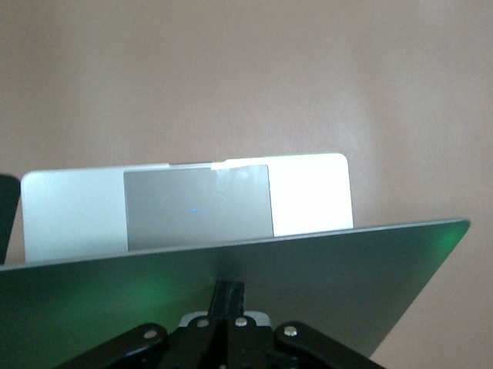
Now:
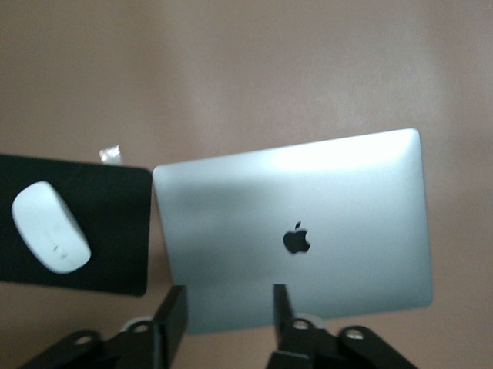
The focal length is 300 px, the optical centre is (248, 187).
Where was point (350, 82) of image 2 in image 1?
[277, 102]
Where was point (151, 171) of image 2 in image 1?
[20, 177]
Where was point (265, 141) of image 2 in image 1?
[178, 155]
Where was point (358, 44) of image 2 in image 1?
[286, 66]
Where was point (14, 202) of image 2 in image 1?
out of view
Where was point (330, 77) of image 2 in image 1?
[257, 94]
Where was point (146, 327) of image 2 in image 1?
on the gripper
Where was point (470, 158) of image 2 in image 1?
[396, 194]
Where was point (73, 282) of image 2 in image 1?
out of view
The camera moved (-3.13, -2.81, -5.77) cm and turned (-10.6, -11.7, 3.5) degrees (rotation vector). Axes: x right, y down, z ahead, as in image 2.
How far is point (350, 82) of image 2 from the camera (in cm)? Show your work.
Same point in image 1: (277, 102)
Lens distortion: small
Without the rotation = (277, 102) rotated by (10.6, 11.7, -3.5) degrees = (338, 29)
Disparity in y = 29 − 82 = -53 px
Pixels from centre = 29 − 187 = -158 px
Depth = (focal length × move down − pixels from centre × move ahead) ÷ disparity = (300 × (-2.81) − (-158) × (-5.77)) ÷ (-53) = (-843 − 911.66) ÷ (-53) = -1754.66 ÷ (-53) = 33.1 cm
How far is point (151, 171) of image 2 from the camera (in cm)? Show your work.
Same point in image 1: (20, 177)
Lens distortion: small
Without the rotation = (20, 177) rotated by (10.6, 11.7, -3.5) degrees = (100, 136)
Disparity in x = 100 − 151 = -51 px
Pixels from centre = 100 − 248 = -148 px
Depth = (focal length × move right − pixels from centre × move ahead) ÷ disparity = (300 × (-3.13) − (-148) × (-5.77)) ÷ (-51) = (-939 − 853.96) ÷ (-51) = -1792.96 ÷ (-51) = 35.2 cm
